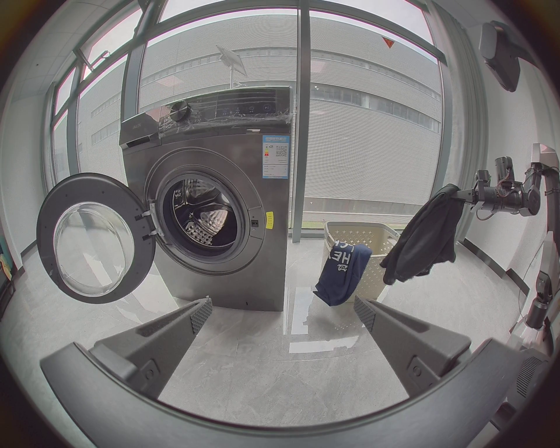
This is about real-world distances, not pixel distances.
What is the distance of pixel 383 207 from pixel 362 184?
13.54 inches

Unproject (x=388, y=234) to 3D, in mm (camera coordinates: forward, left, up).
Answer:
(712, -574, -55)

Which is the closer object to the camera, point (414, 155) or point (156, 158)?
point (156, 158)

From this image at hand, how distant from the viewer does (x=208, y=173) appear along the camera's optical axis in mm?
395

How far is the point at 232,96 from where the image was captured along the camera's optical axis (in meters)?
0.298

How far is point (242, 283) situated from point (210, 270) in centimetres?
13.5

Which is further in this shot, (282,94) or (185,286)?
(185,286)

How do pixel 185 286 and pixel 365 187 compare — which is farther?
pixel 365 187

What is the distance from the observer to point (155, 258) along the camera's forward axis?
0.540m

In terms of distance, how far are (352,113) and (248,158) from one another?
107.4 cm

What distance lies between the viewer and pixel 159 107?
0.977ft

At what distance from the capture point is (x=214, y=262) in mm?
527

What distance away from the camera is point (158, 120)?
1.011 ft

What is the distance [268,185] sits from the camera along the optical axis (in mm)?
397

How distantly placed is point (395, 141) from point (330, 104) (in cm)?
64.6

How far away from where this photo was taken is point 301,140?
2.953 feet

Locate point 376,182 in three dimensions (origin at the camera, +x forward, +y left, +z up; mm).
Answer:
(1167, -827, 363)
